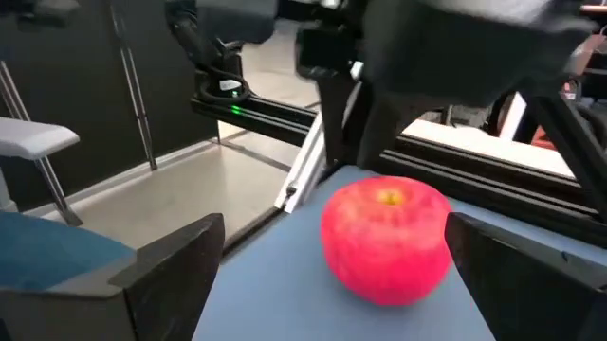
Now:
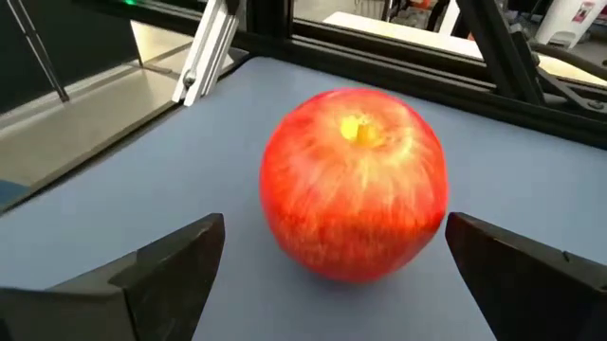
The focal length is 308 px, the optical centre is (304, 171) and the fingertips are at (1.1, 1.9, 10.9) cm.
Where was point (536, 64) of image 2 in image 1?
out of view
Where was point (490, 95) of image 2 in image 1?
[589, 221]
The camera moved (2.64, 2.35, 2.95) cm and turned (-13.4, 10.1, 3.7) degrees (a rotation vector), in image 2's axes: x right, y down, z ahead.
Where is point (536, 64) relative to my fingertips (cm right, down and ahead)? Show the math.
Same point in image 1: out of view, so can't triangulate
Estimated depth ≈ 21.0 cm
Right of the camera ≈ 16.0 cm
Down from the camera ≈ -7.4 cm
From the fingertips = (right, down, depth) − fingertips = (16.0, -7.4, 21.0) − (1.1, 1.9, 10.9) = (14.9, -9.3, 10.1) cm
Would closing now pinch that exact spot? no
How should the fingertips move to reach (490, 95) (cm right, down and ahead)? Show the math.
Same point in image 1: (589, 221)
Lens distortion: small
Without the rotation = (589, 221) rotated by (13.4, -10.1, -3.7) degrees = (501, 132)
Disparity in y = 132 − 95 = 37 px
Pixels from centre = 132 − 171 = -39 px
Depth = (focal length × move down − pixels from centre × move ahead) / disparity = (308 × 2.35 − (-39) × 2.95) / 37 = (723.8 − (-115.05)) / 37 = 838.85 / 37 = 22.7 cm
Right of the camera ≈ 13.9 cm
Down from the camera ≈ -5.7 cm
From the fingertips = (right, down, depth) − fingertips = (13.9, -5.7, 22.7) − (1.1, 1.9, 10.9) = (12.8, -7.6, 11.8) cm
Would closing now pinch that exact spot? no
